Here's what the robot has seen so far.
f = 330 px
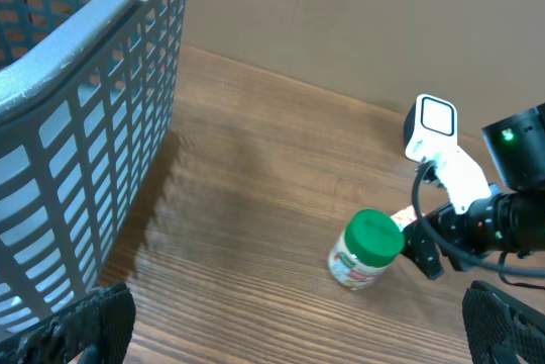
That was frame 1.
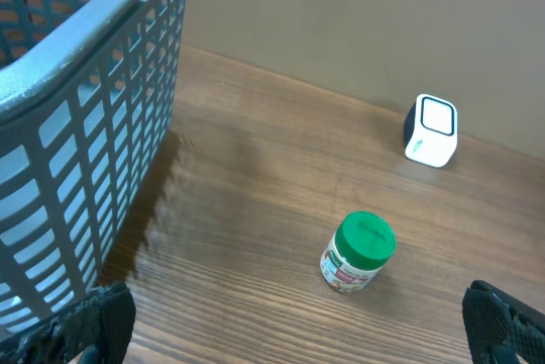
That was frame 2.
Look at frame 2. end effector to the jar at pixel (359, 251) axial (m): 0.21
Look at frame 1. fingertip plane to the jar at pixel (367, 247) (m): 0.22
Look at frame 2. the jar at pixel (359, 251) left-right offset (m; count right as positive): +0.06
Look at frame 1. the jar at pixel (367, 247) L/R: right
